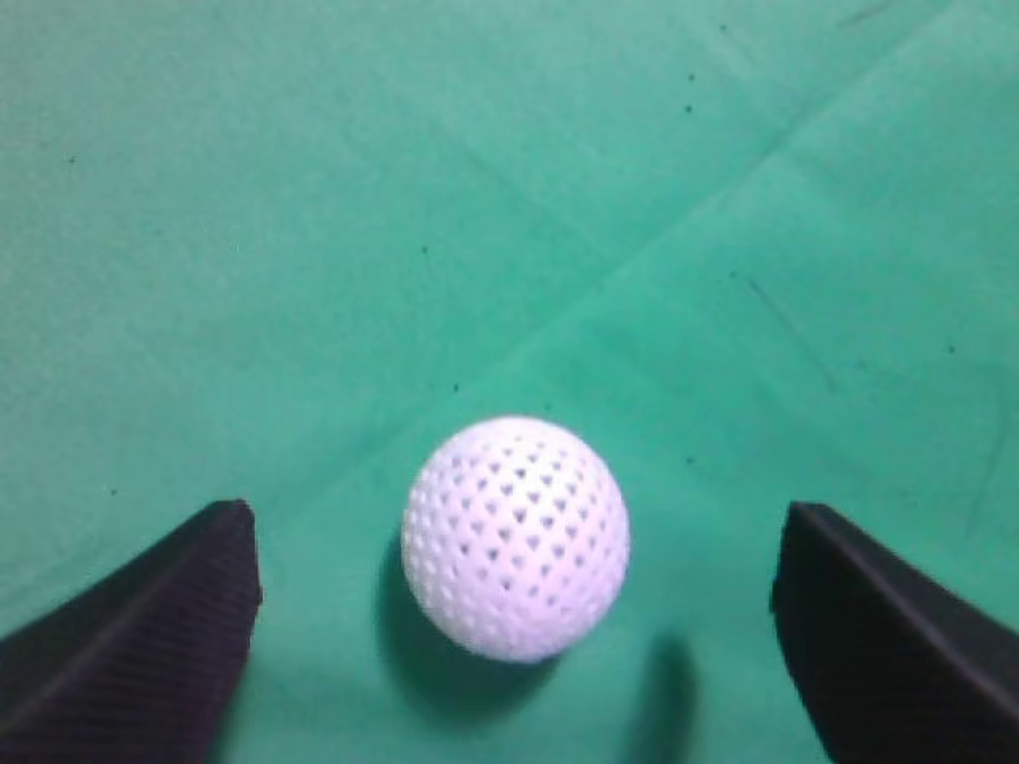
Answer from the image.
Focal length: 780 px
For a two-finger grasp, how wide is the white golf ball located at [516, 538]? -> 3.9 cm.
